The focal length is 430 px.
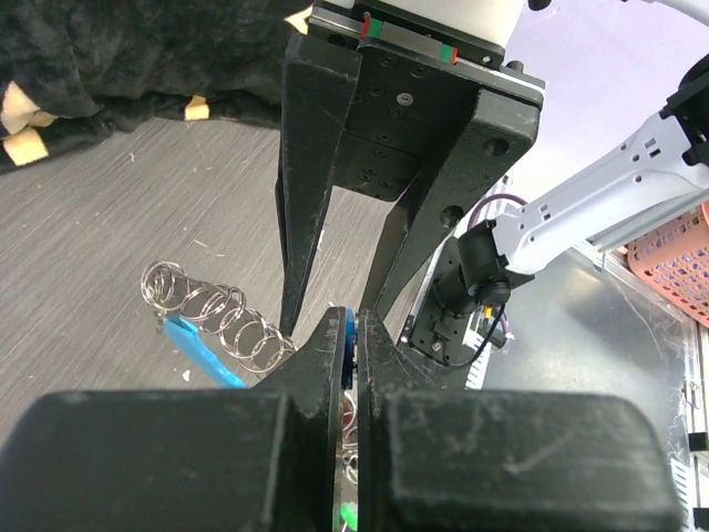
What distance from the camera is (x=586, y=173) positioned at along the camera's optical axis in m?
0.412

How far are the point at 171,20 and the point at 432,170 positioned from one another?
0.419 meters

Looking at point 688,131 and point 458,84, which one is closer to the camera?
point 458,84

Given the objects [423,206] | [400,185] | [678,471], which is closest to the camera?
[423,206]

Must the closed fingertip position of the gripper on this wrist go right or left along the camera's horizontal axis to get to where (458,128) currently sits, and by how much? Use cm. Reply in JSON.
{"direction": "right", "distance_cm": 3.5}

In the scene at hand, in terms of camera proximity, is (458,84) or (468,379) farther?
(468,379)

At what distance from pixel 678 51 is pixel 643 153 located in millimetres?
345

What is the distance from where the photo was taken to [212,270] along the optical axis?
19.63 inches

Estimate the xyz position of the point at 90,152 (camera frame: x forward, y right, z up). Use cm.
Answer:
(50.2, -30.9, 13.5)

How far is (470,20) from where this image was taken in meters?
0.130

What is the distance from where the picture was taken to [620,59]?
1.986ft

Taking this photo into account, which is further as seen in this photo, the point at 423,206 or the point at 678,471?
the point at 678,471

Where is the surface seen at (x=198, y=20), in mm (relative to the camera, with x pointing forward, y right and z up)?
(456, -166, 262)

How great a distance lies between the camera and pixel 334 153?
148 millimetres

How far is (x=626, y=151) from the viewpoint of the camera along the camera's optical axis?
0.378 metres

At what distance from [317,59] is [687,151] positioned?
0.343 meters

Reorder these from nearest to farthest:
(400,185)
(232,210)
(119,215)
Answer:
(400,185) → (119,215) → (232,210)

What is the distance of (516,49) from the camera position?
641 millimetres

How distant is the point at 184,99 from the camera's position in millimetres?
559

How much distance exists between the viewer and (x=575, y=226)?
41.6 cm

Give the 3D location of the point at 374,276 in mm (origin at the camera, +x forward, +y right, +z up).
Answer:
(192, 9, -4)

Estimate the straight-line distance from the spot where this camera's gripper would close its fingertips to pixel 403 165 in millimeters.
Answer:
71

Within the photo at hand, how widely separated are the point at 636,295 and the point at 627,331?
98mm

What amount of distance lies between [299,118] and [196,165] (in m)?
0.460

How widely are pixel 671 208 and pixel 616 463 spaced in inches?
32.19

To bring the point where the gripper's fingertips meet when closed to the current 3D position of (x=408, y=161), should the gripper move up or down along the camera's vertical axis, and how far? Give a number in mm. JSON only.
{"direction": "up", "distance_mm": 60}

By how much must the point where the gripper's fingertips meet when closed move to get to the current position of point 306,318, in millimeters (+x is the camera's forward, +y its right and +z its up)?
(370, -56, -44)
